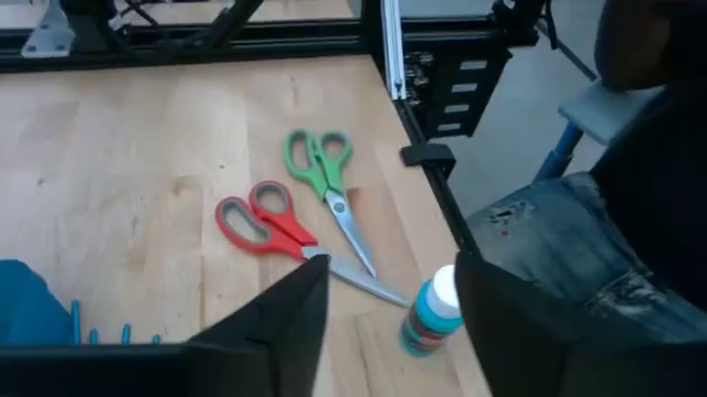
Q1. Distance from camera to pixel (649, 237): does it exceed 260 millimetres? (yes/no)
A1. Yes.

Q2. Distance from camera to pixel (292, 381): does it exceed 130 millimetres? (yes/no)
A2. No.

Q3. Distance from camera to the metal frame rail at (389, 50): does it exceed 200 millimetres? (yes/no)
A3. Yes.

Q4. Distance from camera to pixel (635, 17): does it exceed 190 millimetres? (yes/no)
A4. Yes.

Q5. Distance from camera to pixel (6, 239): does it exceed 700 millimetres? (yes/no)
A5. No.

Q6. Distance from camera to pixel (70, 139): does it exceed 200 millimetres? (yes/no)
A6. Yes.

